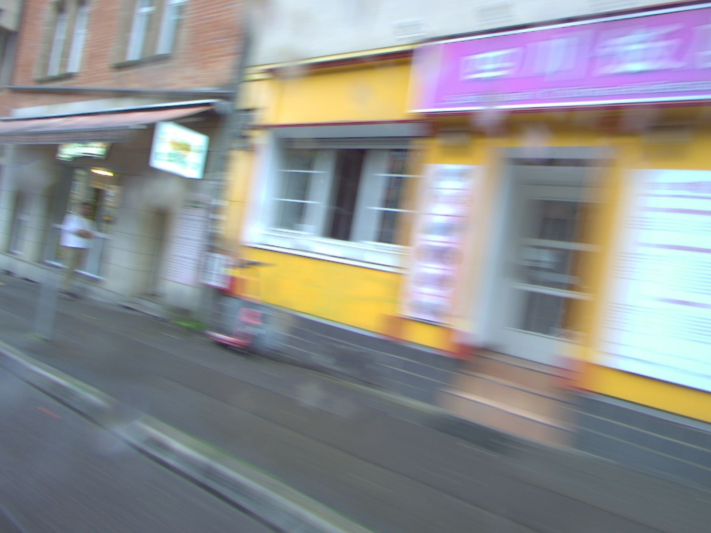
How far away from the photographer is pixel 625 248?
149 inches

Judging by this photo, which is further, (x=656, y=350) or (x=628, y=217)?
(x=628, y=217)

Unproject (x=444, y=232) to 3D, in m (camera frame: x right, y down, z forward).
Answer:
(0.97, -0.36, 4.74)

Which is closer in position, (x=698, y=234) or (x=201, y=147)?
(x=698, y=234)

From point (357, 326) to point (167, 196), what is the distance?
17.8 ft

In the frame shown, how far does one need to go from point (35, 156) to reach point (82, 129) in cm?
436

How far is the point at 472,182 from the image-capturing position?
4615 mm

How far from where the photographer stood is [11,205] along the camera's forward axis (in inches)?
469

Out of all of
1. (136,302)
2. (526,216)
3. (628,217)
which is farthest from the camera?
(136,302)

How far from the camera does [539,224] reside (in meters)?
6.52

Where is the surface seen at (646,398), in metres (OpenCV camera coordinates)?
(2.46, 1.08, 3.54)

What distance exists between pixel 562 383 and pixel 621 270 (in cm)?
147

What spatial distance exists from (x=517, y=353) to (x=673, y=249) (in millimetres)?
2293

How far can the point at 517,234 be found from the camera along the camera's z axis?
559cm

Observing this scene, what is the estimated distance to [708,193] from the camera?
11.4 ft

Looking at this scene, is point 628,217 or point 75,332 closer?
point 628,217

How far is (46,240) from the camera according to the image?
430 inches

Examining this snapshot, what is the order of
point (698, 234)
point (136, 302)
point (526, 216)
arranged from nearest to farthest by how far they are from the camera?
point (698, 234)
point (526, 216)
point (136, 302)

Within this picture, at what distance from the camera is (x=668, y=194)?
3.62 metres

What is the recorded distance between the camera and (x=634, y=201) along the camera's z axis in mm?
3776

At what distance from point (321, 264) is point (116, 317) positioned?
4.27 m

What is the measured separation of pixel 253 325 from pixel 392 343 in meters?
1.98

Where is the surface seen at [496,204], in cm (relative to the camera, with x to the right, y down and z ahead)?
(153, -65, 471)
